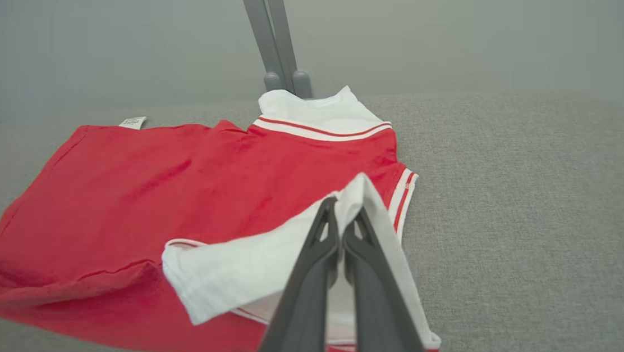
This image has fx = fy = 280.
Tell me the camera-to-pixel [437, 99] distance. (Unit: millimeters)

352

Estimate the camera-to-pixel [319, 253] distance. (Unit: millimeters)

77

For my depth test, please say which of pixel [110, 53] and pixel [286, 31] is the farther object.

pixel [110, 53]

